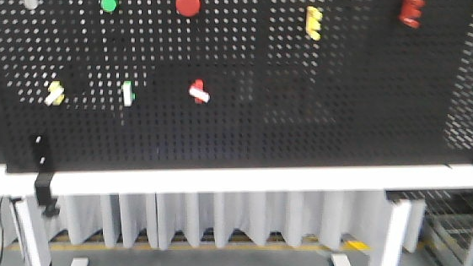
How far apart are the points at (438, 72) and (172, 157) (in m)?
0.519
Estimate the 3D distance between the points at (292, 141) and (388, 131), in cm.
18.5
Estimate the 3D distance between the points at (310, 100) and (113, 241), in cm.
128.9
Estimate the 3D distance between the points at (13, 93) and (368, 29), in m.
0.646
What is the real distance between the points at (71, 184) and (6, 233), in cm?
118.1
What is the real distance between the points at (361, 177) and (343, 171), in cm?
3.5
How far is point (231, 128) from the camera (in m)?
0.791
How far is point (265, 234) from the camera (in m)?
1.763
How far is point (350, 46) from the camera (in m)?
0.727
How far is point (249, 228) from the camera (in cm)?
177.6
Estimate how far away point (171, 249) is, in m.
1.786
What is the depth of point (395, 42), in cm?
73.7
